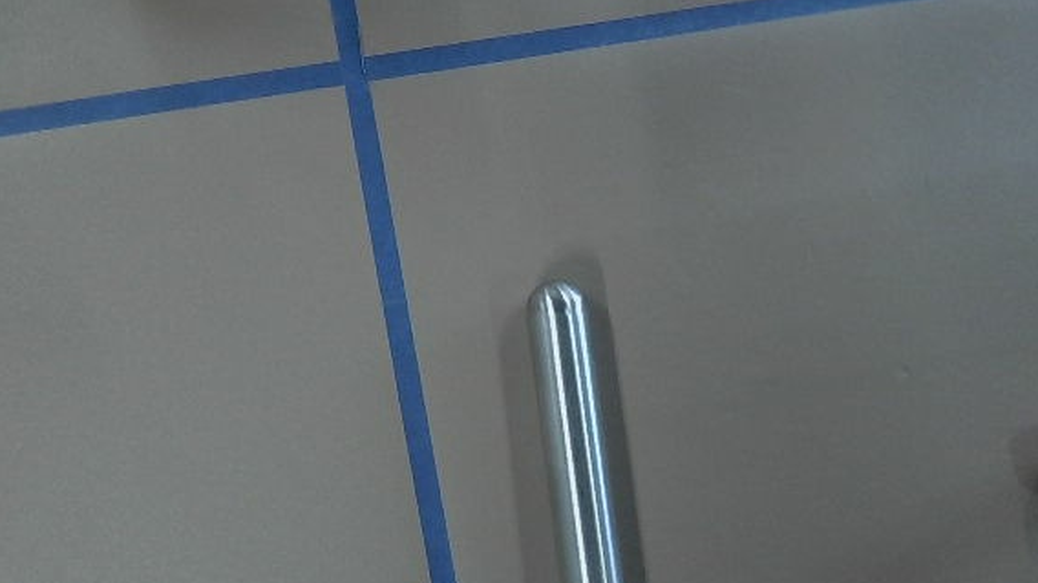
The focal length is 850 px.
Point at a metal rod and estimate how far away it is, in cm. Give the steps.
Position in the image: (558, 315)
Endpoints: (554, 509), (611, 502)
Size in pixels = sqrt((611 - 554)^2 + (509 - 502)^2) = 57 px
Actual size ≈ 2.2 cm
Depth = focal length * actual size / size in pixels = 850 * 2.2 / 57 = 32.8 cm
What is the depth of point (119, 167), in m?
0.330
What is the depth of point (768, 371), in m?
0.354
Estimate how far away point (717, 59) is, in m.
0.351
